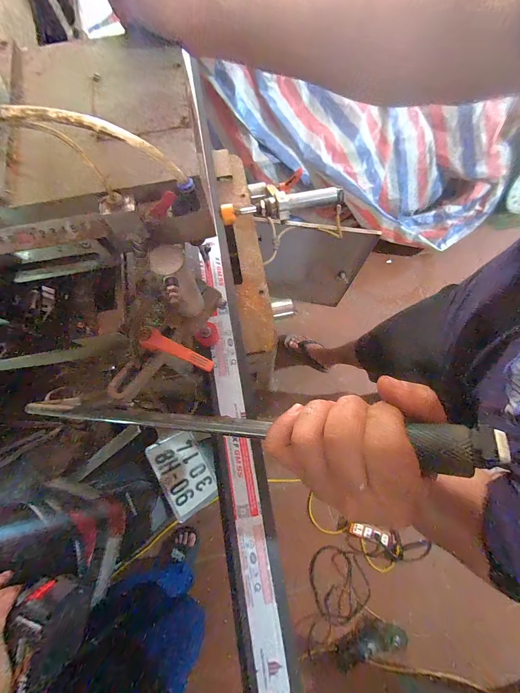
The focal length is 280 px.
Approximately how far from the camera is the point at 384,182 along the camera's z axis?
1.21 metres

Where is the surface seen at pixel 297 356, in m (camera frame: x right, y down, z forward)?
(0.189, 0.050, 1.390)

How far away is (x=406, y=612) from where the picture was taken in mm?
1171

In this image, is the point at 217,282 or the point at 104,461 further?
the point at 104,461

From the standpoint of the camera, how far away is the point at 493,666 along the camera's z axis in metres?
1.07

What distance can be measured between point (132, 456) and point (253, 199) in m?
0.71

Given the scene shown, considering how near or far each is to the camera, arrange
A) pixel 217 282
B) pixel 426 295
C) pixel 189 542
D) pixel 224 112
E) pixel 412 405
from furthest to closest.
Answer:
pixel 426 295 → pixel 189 542 → pixel 224 112 → pixel 217 282 → pixel 412 405

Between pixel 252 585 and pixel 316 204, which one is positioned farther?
pixel 316 204

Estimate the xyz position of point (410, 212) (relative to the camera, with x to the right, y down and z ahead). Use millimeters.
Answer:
(740, -658, 1354)

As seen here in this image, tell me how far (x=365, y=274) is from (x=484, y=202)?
0.60 m

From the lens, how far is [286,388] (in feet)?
4.59

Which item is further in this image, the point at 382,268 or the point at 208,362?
the point at 382,268

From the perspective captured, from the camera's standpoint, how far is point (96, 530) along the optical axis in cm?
51.3

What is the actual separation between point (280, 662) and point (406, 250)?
1763mm

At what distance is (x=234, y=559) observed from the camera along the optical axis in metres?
0.45

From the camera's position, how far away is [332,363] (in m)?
1.35

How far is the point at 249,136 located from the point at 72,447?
1.20 meters

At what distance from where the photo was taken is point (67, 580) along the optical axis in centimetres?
40.6

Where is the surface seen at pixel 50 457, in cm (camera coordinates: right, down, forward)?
(-44.2, 23.4, 58.2)

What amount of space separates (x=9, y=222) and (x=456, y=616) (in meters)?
1.93

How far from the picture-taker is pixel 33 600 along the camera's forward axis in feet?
1.20

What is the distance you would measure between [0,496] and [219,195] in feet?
2.43

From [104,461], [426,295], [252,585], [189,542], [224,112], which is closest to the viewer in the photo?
[252,585]
